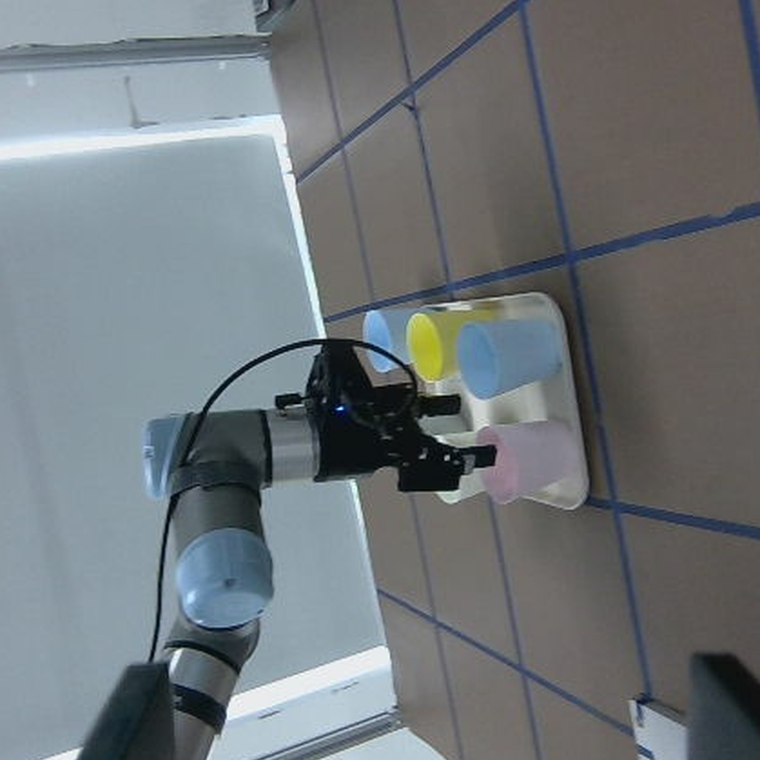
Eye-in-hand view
Input: Of two statements, 'the light blue cup near (506, 354) is left of the centre' and 'the light blue cup near (506, 354) is right of the centre', which is false, the second or the first?
Output: the first
Input: Is the light blue cup near (506, 354) lost if only the right half of the frame is kept?
Output: no
